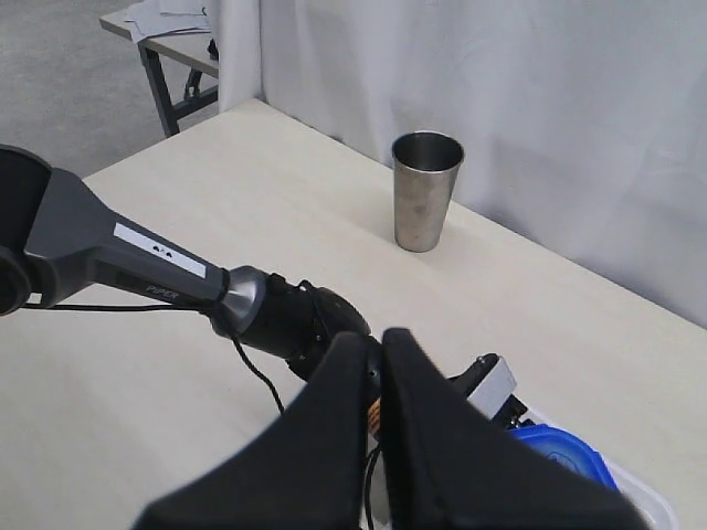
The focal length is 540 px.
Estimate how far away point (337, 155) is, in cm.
90.6
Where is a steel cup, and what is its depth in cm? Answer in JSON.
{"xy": [425, 191], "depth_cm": 65.5}
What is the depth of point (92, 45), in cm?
299.7
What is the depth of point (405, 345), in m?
0.11
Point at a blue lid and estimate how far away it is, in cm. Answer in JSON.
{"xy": [558, 451], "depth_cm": 35.7}
